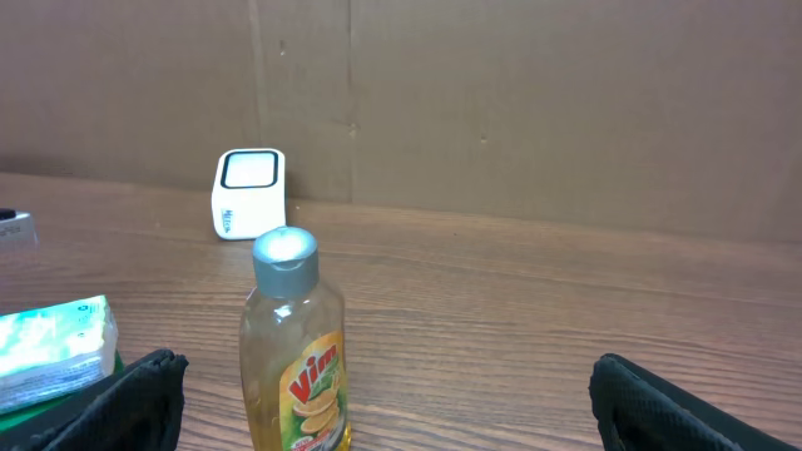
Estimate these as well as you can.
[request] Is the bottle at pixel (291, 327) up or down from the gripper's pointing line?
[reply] Down
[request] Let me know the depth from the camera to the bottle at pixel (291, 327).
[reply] 19.7 cm
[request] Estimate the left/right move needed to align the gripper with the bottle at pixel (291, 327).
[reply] Left by 5.2 cm
